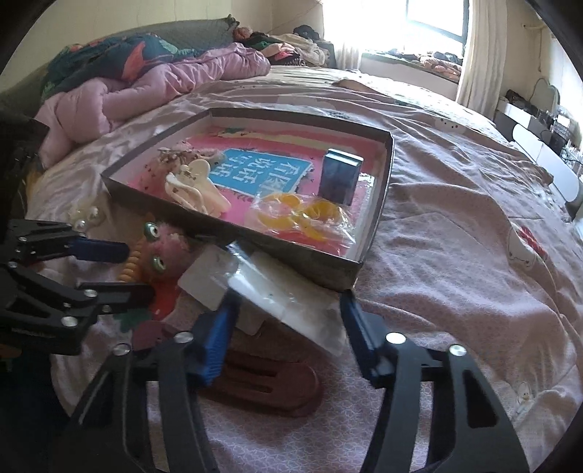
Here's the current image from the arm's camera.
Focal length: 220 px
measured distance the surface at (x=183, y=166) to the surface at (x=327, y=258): 157 mm
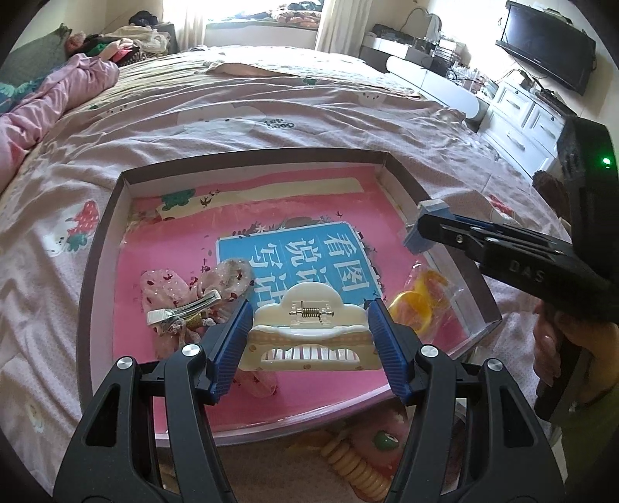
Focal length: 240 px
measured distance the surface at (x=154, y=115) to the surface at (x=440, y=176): 505 mm
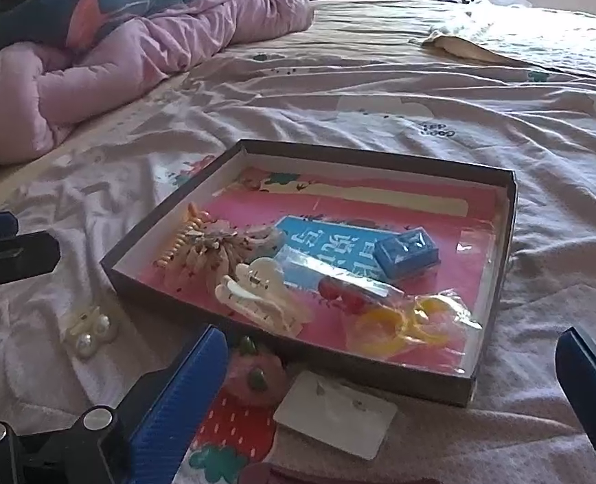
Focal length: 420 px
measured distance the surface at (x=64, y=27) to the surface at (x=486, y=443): 984 mm
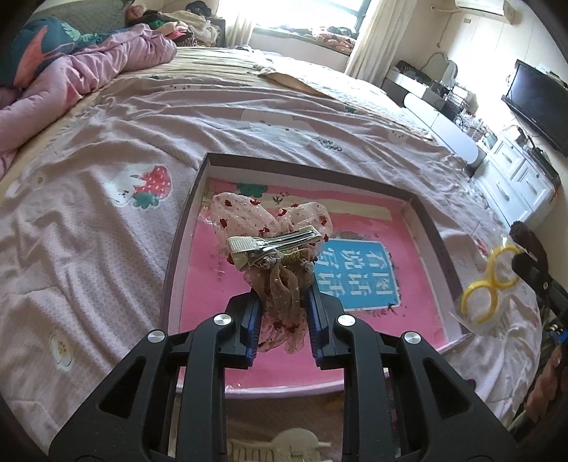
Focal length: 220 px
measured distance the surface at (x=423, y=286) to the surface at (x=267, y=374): 212 mm
